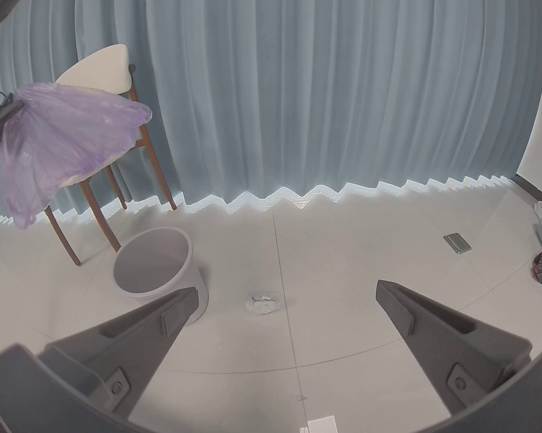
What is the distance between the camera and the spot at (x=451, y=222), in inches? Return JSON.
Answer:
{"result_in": 30.2}
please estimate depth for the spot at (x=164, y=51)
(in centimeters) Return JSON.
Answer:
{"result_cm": 51.7}
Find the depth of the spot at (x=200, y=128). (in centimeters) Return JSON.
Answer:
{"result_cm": 77.1}
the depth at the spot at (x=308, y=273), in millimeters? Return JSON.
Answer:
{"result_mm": 682}
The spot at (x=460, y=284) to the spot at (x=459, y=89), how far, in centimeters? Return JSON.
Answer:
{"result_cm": 91.1}
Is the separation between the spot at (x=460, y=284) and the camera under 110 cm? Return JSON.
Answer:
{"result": true}
